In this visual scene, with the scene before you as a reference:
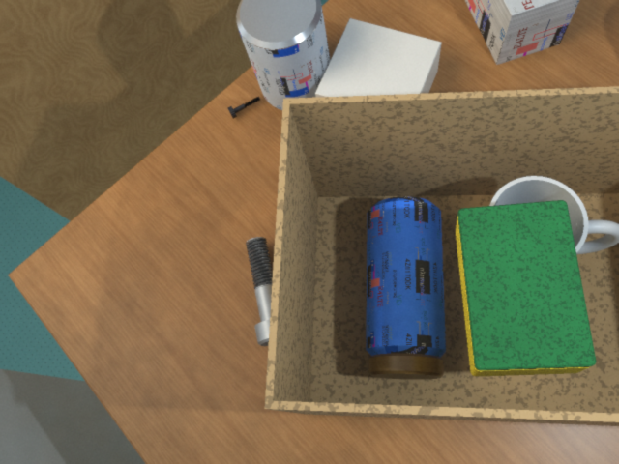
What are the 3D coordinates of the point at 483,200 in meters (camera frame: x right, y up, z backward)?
(0.157, 0.028, -0.518)

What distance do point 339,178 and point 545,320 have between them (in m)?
0.21

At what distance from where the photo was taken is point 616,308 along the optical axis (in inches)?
18.67

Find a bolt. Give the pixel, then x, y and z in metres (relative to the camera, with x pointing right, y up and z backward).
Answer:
[261,284], at (-0.042, -0.046, -0.499)

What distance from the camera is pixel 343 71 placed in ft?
1.74

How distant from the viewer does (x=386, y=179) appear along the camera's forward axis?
1.623ft

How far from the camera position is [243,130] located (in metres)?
0.58

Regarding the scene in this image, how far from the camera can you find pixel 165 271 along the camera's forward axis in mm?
539

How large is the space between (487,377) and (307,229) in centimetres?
19.2

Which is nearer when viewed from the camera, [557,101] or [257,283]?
[557,101]

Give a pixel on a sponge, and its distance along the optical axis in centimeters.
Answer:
(522, 290), 35.5 centimeters

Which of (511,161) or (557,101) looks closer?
(557,101)

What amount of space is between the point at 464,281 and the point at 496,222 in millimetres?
44

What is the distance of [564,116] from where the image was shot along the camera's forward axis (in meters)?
0.39

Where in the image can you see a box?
(379, 63)

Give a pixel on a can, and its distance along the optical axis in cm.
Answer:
[284, 46], 47.4 cm

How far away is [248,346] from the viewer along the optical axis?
507 millimetres

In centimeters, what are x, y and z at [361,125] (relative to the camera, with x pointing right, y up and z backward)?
(3.7, 7.6, -40.7)

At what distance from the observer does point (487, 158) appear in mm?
448

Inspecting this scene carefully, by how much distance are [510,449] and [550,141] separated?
9.51 inches

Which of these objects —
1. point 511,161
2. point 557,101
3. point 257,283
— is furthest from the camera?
point 257,283
